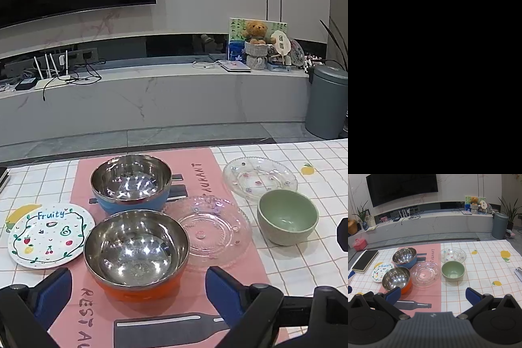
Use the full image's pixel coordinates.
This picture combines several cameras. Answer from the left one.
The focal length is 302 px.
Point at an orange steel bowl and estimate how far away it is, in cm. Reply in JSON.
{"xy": [136, 254], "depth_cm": 39.1}
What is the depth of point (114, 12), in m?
1.468
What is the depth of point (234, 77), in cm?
149.1
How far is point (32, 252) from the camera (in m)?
0.450
